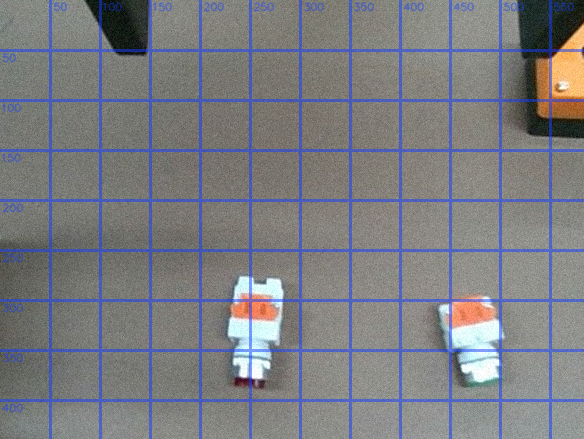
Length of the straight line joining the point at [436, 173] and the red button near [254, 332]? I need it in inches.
Just about 8.0in.

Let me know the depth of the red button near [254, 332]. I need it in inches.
About 18.2in from the camera.

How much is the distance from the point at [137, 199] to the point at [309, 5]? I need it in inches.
Best guess: 9.5in.

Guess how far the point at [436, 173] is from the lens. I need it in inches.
20.8in from the camera.

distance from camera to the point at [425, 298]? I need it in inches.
19.3in from the camera.

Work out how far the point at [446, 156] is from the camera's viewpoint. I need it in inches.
I'd estimate 21.0in.

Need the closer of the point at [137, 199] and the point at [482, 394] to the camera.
I'd say the point at [482, 394].

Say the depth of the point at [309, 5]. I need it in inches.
That's 23.5in.

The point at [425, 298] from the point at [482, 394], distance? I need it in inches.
My estimate is 3.3in.

